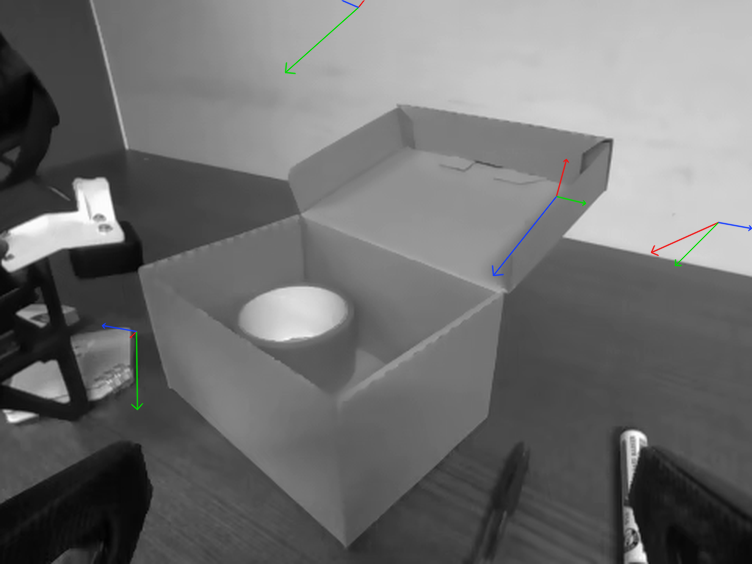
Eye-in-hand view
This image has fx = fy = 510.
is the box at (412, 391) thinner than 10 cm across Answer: No.
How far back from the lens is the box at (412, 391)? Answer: The box at (412, 391) lies at roughly 26.1 cm from the camera.
